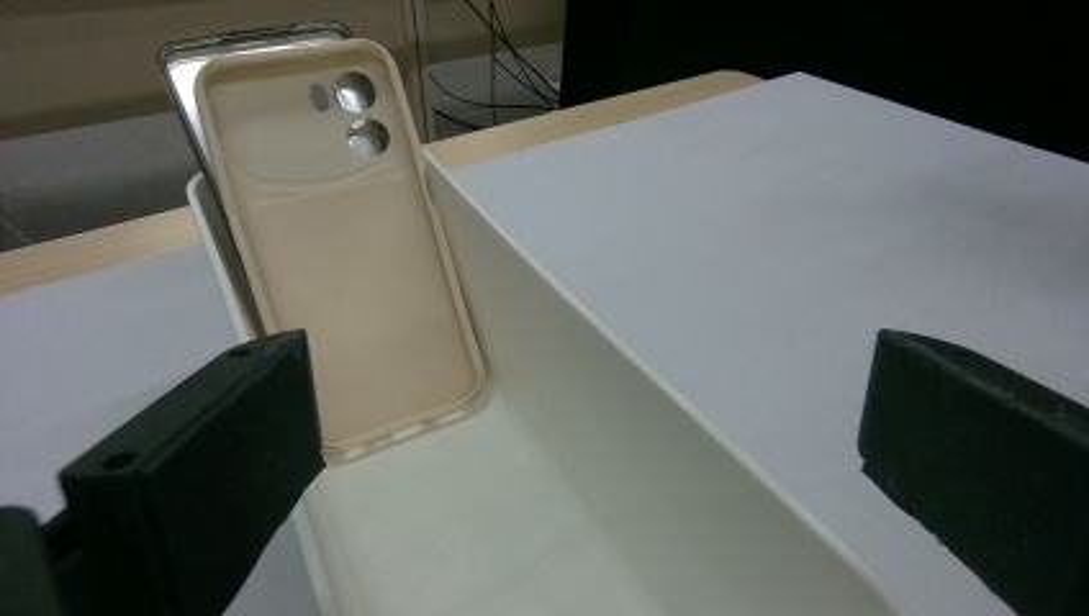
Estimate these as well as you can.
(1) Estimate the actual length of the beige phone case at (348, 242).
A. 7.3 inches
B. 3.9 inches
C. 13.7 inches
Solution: A
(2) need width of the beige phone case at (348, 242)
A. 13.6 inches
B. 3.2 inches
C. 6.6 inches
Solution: B
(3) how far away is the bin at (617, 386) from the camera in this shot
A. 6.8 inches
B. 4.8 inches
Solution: A
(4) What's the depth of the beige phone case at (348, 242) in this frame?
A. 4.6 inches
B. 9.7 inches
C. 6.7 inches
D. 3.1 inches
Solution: B
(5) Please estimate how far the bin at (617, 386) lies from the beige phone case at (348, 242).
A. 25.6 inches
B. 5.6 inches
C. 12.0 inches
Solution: B
